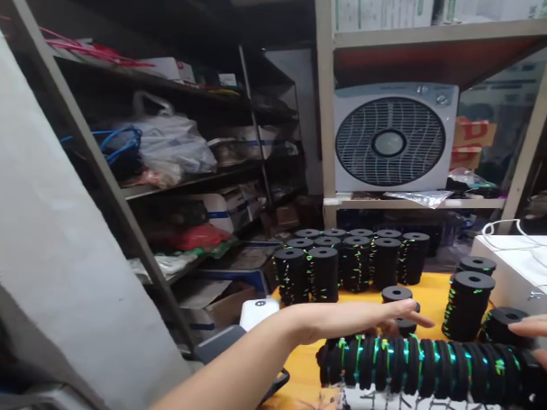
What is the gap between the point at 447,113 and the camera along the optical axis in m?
0.675

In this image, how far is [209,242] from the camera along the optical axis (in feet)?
4.305

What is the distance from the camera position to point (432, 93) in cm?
67.7

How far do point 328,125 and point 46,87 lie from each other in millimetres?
596

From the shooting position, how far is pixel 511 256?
0.434 meters

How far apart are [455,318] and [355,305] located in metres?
0.274

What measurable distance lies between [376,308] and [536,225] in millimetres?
2043

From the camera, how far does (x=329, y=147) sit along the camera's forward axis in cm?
69.1

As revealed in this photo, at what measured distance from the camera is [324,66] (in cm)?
63.4

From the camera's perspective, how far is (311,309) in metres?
0.230

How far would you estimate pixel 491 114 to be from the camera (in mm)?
2540

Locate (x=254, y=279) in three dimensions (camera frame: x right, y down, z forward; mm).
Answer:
(-91, 476, 1366)

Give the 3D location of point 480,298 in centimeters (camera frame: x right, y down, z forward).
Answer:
(29.1, 17.2, 33.5)

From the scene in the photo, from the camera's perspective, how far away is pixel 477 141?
799 millimetres

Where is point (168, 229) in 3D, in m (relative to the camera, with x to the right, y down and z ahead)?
(-0.412, 0.144, 1.283)

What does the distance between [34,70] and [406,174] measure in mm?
842
